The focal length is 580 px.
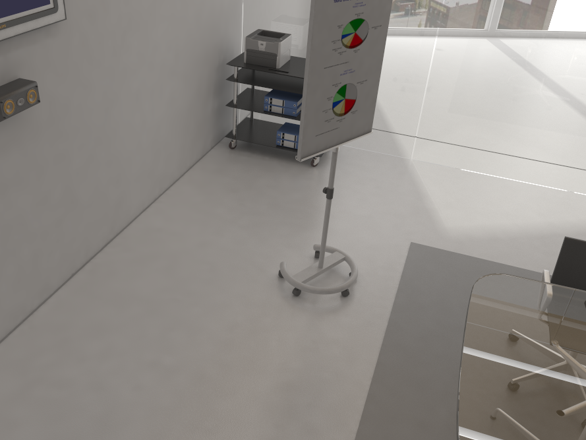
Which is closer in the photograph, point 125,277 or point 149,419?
point 149,419

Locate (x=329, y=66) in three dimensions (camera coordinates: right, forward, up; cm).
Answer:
(20, 319, 84)

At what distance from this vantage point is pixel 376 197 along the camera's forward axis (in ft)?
17.0

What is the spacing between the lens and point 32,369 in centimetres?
323

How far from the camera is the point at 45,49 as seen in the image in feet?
10.5

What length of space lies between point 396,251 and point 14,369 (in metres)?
2.73

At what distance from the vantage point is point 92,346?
134 inches

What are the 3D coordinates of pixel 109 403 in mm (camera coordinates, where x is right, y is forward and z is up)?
(-971, 3077, -971)

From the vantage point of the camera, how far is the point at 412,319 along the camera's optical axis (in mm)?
3831

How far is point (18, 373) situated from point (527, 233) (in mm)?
3897

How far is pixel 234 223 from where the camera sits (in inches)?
183

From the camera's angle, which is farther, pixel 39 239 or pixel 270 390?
pixel 39 239

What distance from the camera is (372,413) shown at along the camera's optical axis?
3.16 m

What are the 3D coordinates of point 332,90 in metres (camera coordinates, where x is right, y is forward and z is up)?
(0.22, 3.30, 0.73)

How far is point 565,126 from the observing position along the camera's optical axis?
5285 millimetres

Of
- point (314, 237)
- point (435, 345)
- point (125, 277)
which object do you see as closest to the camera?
point (435, 345)

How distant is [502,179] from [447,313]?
7.42ft

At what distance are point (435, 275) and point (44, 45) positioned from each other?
2.96 meters

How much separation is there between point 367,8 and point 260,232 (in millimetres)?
1961

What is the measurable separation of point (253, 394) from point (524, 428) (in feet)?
4.82

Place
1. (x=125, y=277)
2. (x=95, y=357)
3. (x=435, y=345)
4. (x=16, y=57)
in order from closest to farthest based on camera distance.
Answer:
(x=16, y=57) → (x=95, y=357) → (x=435, y=345) → (x=125, y=277)

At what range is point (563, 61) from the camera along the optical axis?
5.03m
